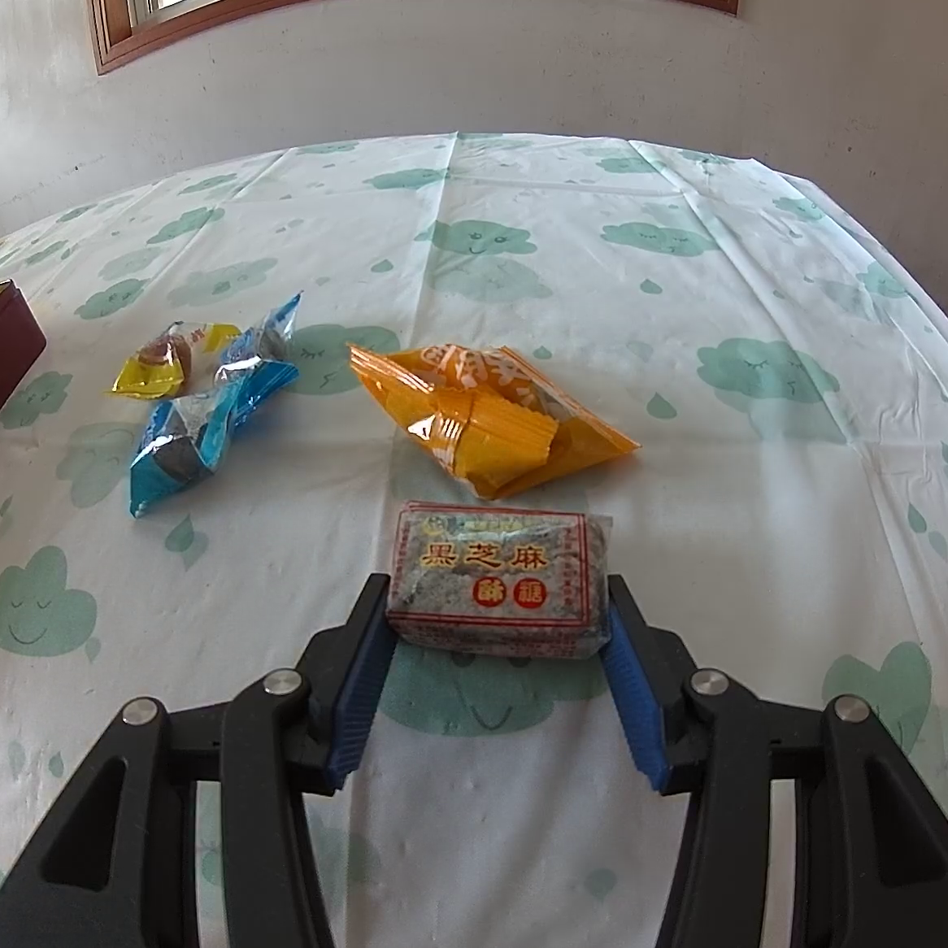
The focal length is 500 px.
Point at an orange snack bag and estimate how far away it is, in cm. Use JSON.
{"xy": [493, 423], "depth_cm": 12.9}
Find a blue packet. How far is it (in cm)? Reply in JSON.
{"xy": [186, 437], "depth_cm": 13.1}
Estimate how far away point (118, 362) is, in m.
0.197
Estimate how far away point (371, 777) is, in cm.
9.6
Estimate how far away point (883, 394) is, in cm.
18.1
